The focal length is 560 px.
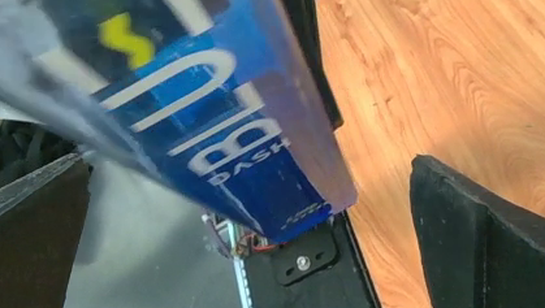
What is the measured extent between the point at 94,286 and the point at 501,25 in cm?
58.3

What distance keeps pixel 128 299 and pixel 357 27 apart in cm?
43.2

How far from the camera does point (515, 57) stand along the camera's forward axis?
0.541 metres

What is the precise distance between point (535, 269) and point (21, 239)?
0.092m

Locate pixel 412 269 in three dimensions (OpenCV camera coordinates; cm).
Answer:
(12.4, 10.1, 50.8)

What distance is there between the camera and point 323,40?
2.309ft

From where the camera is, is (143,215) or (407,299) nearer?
(407,299)

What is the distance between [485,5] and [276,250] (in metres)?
0.343

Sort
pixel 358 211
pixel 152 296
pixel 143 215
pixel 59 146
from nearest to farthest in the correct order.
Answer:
pixel 358 211, pixel 152 296, pixel 143 215, pixel 59 146

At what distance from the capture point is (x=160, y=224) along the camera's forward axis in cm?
72.0

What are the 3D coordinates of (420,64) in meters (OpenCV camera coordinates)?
(0.161, -0.098, 0.601)

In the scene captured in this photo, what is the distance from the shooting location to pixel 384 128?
59.2 cm

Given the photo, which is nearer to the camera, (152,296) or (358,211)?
(358,211)

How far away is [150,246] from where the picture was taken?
715 millimetres

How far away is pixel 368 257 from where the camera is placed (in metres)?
0.537

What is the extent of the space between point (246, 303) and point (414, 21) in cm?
36.1

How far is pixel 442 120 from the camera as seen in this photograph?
21.89 inches

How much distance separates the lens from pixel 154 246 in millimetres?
711

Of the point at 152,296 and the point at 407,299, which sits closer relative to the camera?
the point at 407,299

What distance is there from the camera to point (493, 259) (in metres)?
0.095

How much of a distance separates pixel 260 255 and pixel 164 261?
14.5cm

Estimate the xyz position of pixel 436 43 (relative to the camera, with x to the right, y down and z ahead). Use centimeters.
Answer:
(17.9, -12.1, 60.2)

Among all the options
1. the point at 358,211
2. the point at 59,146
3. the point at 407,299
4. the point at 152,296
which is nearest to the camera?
the point at 407,299
